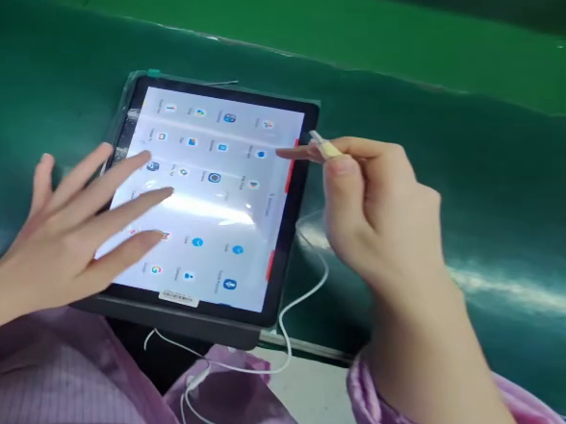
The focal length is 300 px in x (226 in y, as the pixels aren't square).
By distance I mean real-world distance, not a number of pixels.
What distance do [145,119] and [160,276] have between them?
0.171 meters

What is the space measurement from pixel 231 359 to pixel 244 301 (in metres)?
0.180

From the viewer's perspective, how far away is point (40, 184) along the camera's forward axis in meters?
0.171

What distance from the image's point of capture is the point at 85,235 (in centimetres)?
15.6

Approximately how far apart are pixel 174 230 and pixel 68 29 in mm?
276

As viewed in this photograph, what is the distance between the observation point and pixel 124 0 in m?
0.256

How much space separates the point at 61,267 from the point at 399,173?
206 millimetres

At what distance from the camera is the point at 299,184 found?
0.993ft

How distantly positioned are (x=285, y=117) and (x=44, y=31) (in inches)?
9.92

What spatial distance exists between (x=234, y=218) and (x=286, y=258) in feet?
0.184

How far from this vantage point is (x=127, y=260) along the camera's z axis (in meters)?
0.174

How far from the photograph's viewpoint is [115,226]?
0.171m

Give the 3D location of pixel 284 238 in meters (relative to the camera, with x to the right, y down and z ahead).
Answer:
(0.001, 0.028, 0.297)

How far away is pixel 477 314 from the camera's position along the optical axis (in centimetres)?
43.7

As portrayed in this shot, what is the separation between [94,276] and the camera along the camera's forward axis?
0.168 m

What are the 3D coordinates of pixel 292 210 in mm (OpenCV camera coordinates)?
(8, -1, 302)

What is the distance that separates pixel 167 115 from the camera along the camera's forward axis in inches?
9.62

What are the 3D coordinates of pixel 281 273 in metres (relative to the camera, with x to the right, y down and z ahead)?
(-0.003, 0.064, 0.295)
